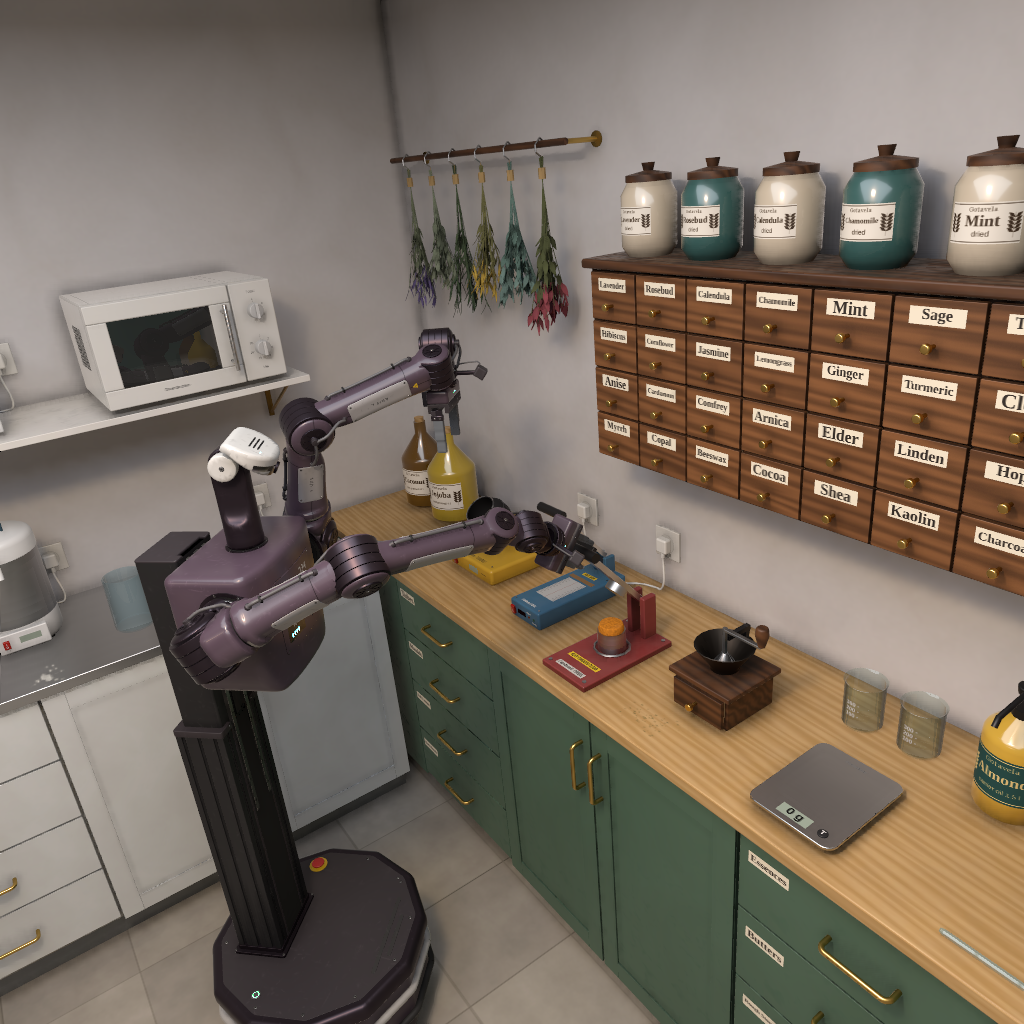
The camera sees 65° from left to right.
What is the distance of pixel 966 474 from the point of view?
3.980 feet

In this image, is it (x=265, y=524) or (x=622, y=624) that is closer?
(x=265, y=524)

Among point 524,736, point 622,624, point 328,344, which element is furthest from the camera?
point 328,344

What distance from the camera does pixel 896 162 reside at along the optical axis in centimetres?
120.8

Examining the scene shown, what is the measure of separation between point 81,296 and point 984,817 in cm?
231.2

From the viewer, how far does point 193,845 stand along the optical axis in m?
2.337

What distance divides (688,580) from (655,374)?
0.632 metres

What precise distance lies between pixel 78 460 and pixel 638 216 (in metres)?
1.711

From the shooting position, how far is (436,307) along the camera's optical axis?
2.715 m

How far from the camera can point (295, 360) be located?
2.606 m

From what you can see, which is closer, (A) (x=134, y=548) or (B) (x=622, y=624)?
(B) (x=622, y=624)

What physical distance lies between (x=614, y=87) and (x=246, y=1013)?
2219 mm

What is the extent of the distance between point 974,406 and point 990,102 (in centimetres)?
45.9

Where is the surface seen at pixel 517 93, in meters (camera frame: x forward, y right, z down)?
(2.058, 0.014, -1.066)

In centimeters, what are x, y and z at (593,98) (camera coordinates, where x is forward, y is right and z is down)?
(184.9, 18.7, -94.6)

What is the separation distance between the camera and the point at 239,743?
1.740m

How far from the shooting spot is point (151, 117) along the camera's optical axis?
7.173ft

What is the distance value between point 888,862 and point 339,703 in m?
1.655

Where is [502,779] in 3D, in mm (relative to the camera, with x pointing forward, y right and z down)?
(2215, -26, 734)

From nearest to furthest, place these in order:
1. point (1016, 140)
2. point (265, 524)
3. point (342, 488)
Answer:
point (1016, 140) → point (265, 524) → point (342, 488)

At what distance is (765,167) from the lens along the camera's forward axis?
139.0cm

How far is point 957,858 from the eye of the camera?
1281 mm

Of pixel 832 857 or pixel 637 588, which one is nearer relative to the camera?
pixel 832 857
